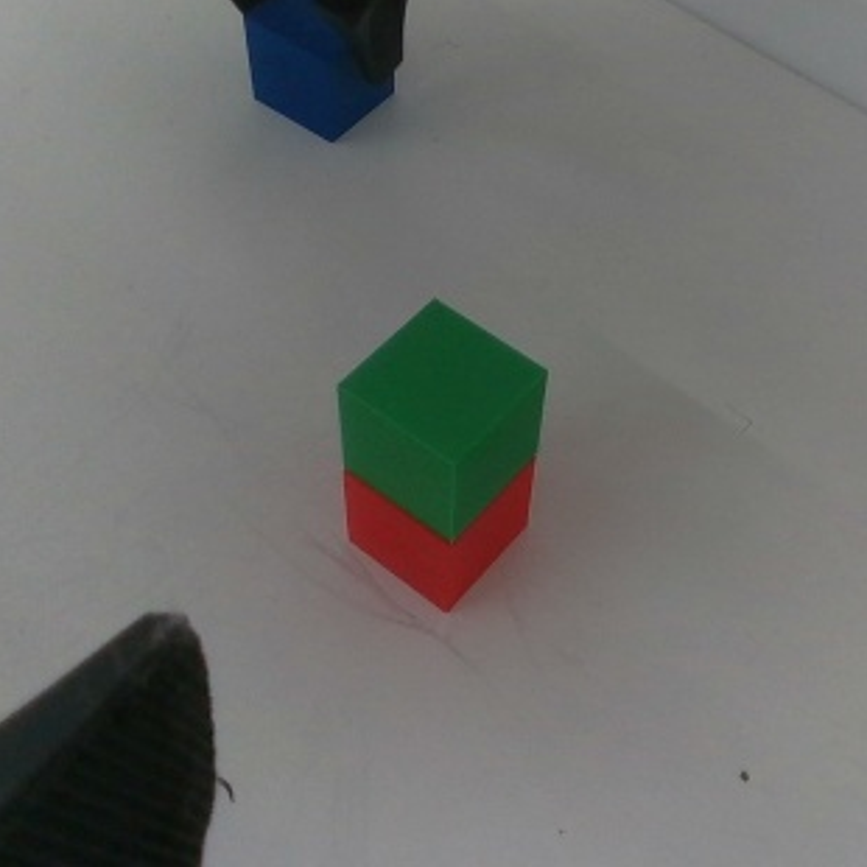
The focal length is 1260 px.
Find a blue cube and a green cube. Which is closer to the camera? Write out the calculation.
Blue cube: at (311, 85), depth ≈ 59.7 cm
Green cube: at (440, 401), depth ≈ 40.3 cm
Comparison: 40.3 < 59.7
Answer: green cube
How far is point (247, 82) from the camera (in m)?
0.642
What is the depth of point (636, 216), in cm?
61.0
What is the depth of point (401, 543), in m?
0.456
